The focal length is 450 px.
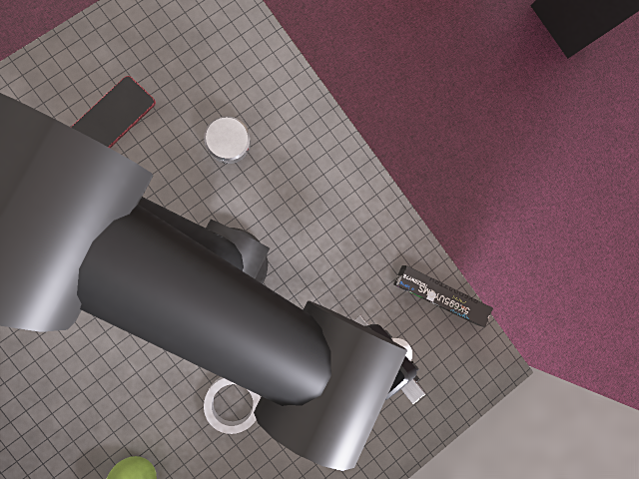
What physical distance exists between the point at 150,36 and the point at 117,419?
726 mm

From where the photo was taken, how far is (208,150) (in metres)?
0.833

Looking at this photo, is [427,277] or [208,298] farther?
[427,277]

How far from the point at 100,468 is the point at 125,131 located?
624 millimetres

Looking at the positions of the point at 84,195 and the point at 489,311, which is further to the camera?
the point at 489,311

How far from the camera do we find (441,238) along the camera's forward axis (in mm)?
1613

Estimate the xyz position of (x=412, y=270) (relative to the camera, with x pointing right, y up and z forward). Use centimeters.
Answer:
(18.0, -6.1, 86.4)

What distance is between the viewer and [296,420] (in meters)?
0.377

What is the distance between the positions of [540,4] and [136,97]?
5.031 ft

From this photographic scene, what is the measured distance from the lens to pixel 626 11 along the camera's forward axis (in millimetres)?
1404

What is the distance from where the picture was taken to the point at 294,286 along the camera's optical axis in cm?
87.2

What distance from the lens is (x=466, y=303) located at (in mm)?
873

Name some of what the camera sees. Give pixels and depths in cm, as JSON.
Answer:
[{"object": "phone", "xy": [116, 112], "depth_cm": 84.0}, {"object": "can", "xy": [227, 140], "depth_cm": 83.5}, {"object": "box", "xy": [443, 295], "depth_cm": 86.9}]

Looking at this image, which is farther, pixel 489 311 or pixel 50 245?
pixel 489 311

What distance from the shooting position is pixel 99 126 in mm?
836

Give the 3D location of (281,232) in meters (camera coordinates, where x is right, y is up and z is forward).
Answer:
(-0.075, 0.015, 0.874)

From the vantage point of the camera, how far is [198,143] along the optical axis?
0.863 meters

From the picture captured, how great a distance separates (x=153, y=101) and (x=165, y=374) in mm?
517
